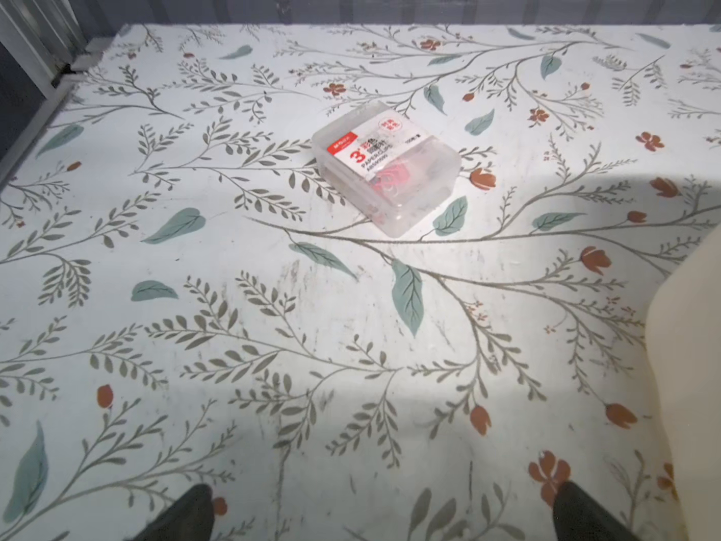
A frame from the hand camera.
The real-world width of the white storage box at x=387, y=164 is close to 0.071 m.
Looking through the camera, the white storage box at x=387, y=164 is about 0.169 m away.
